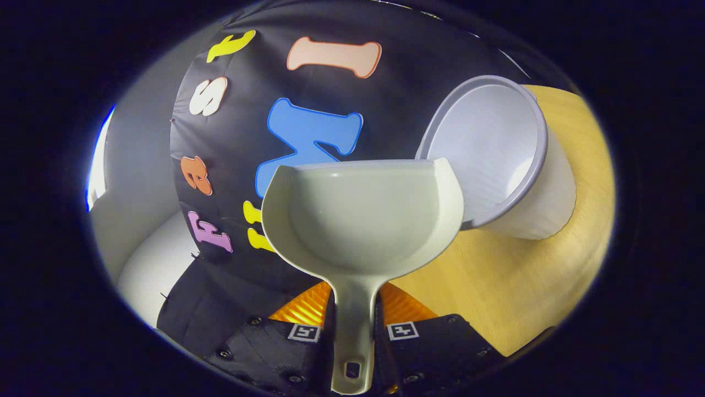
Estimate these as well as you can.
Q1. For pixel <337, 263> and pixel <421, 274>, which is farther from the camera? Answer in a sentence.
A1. Measured from the camera, the farther of pixel <337, 263> and pixel <421, 274> is pixel <421, 274>.

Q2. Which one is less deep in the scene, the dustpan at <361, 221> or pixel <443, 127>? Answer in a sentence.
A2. Comparing how far the dustpan at <361, 221> and pixel <443, 127> are from the camera, the nearer is the dustpan at <361, 221>.

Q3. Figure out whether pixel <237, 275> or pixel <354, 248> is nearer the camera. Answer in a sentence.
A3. Between pixel <354, 248> and pixel <237, 275>, the one more in the foreground is pixel <354, 248>.

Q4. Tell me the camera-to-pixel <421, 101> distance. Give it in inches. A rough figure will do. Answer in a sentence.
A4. From where the picture was taken, pixel <421, 101> is about 20 inches away.

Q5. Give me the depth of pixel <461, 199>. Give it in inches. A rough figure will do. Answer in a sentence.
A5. In this image, the depth of pixel <461, 199> is roughly 5 inches.

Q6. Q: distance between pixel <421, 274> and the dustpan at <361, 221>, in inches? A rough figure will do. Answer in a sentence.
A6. The Euclidean distance from pixel <421, 274> to the dustpan at <361, 221> measures 20 inches.

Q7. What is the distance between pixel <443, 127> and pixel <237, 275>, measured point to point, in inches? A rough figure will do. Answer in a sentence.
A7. Pixel <443, 127> and pixel <237, 275> sit about 47 inches from each other.

